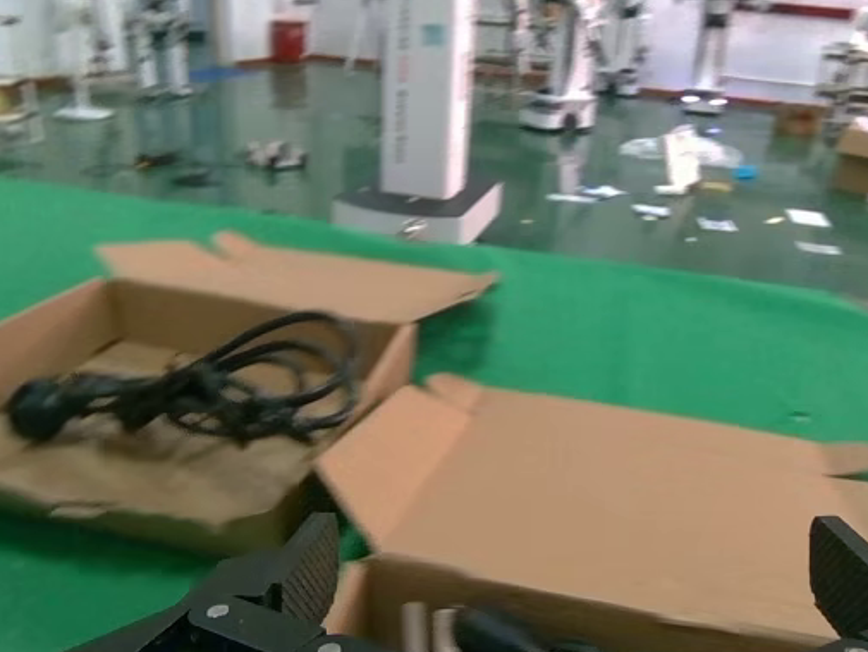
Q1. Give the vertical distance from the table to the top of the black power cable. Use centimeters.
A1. 6.4

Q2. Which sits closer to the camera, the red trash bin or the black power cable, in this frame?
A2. black power cable

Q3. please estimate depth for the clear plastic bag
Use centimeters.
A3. 501.2

